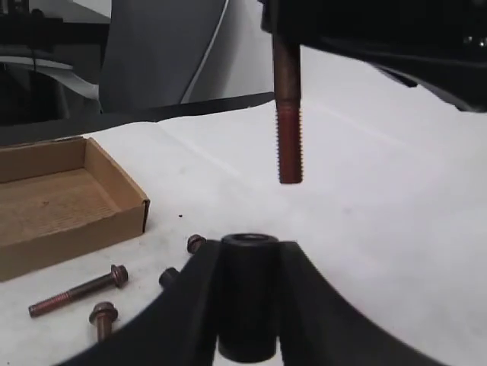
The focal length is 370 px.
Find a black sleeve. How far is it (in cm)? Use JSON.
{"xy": [247, 304], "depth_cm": 10.3}
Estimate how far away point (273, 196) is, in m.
0.491
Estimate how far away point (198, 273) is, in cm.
9.2
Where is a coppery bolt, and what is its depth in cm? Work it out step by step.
Position in the image: (288, 115)
Opposite edges: (286, 41), (290, 183)
Size in the image = sqrt((290 - 286)**2 + (183 - 41)**2) = 142 px
True size ~ 4.8 cm
Depth = focal length * true size / size in the image = 370 * 4.8 / 142 = 12.5 cm
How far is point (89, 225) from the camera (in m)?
0.334
